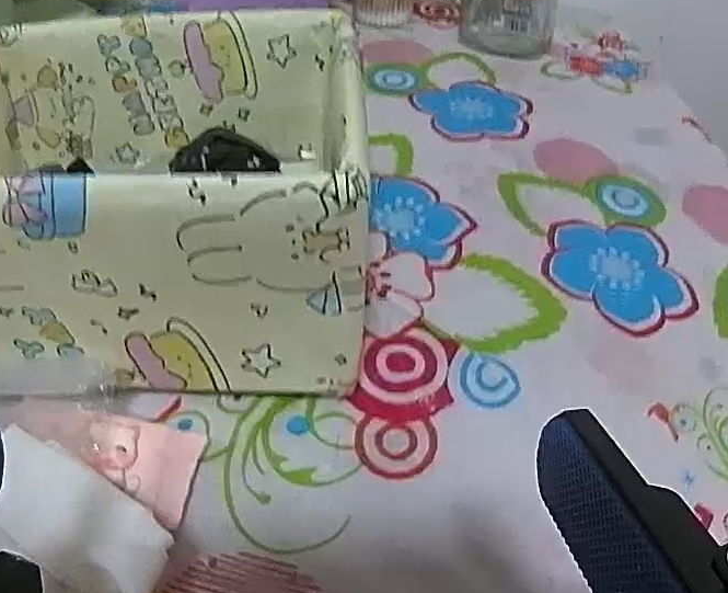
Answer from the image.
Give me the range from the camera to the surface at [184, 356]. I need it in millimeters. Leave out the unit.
231

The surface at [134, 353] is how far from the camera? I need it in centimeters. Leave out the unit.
22.8

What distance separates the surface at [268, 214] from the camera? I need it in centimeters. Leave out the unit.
19.1

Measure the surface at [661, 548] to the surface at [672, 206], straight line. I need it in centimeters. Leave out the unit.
32.3

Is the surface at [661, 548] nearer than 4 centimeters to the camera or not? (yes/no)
no

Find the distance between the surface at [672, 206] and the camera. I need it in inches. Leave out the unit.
14.1

